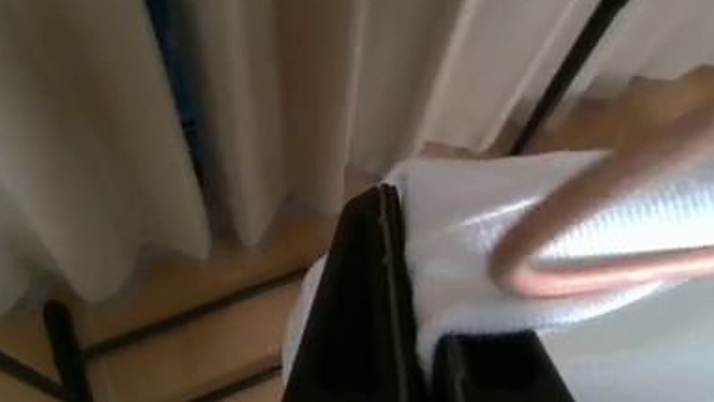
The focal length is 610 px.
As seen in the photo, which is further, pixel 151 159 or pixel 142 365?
pixel 142 365

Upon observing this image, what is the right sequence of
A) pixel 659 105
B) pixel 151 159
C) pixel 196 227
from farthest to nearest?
pixel 659 105, pixel 196 227, pixel 151 159

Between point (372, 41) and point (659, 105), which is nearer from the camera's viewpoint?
point (372, 41)

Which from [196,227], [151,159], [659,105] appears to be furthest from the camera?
[659,105]

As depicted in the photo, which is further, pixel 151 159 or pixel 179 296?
pixel 179 296

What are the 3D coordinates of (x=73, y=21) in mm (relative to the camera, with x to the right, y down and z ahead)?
(-283, -179, 610)

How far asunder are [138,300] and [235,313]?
7.43 inches

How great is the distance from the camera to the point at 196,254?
1.13 meters

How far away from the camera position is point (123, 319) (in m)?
1.15

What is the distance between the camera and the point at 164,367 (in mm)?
1112

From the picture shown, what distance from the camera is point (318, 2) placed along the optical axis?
2.539 feet

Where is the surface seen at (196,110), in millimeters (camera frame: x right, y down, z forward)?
(-226, -125, 854)

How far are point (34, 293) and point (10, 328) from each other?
76mm

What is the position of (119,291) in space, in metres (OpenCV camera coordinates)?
(-0.462, 0.176, 1.163)

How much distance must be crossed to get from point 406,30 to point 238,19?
0.28 metres

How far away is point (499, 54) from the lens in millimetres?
1022

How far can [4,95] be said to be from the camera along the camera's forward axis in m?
0.66

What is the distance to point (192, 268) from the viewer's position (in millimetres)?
1206

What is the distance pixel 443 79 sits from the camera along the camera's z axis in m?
1.02

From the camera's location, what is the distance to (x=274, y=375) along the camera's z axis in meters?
1.12

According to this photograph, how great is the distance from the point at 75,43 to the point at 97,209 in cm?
36.2

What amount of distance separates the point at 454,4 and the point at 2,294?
890mm

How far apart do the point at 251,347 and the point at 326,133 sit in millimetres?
438
